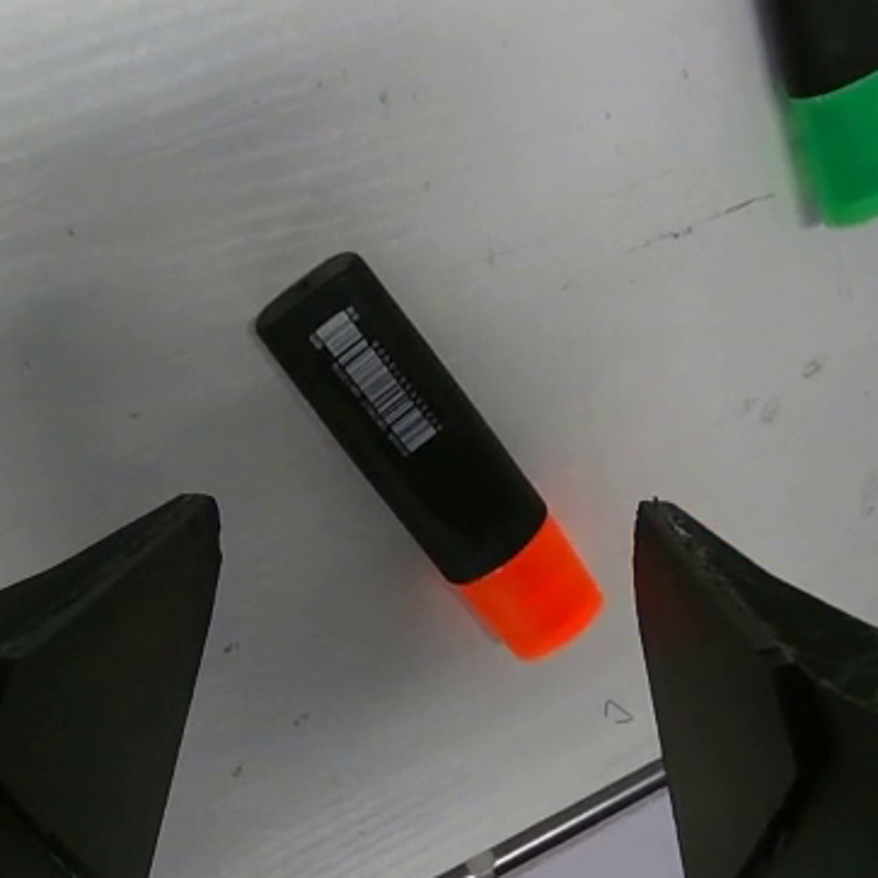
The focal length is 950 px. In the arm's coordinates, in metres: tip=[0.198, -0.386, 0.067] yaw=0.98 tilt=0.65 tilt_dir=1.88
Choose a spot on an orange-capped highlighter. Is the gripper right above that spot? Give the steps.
Orange-capped highlighter: pixel (373, 380)
Spot straight below the gripper: (338, 427)
Gap right in the picture ≈ 0.007 m
Gap up in the picture ≈ 0.009 m
Picture right, in the arm's axes = (cos(yaw), sin(yaw)) = (cos(0.98), sin(0.98)) = (0.557, 0.830)
Picture up, in the arm's axes = (-sin(yaw), cos(yaw)) = (-0.830, 0.557)
Move = gap right × picture right + gap up × picture up = 0.007 × (0.557, 0.830) + 0.009 × (-0.830, 0.557) = (-0.004, 0.011) m
New position = tip + move = (0.198, -0.386) + (-0.004, 0.011) = (0.194, -0.375) m
Length of the move = √((-0.004)² + 0.011²) = 0.012 m
Lined up (within 0.02 m)? 0.012 < 0.02, so yes
